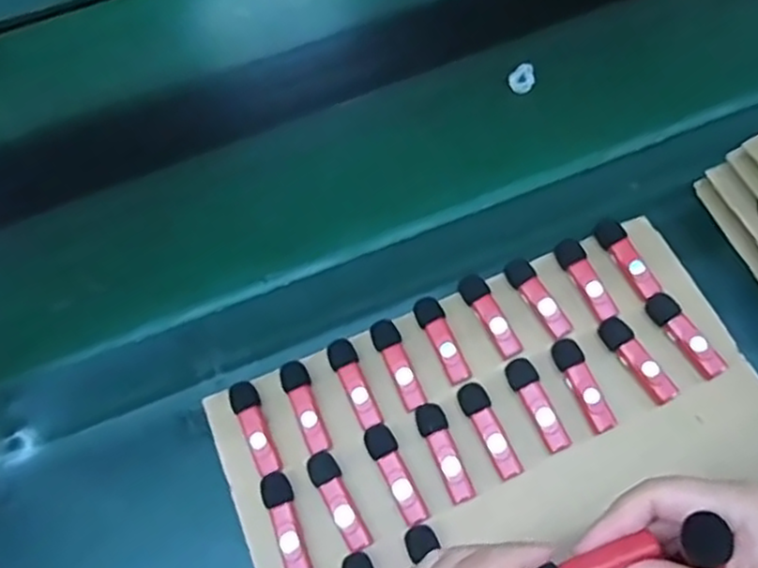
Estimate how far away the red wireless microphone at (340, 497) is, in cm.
44.2
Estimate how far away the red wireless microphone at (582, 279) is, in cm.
49.3
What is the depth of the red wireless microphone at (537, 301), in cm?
49.0
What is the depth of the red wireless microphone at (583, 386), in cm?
46.5
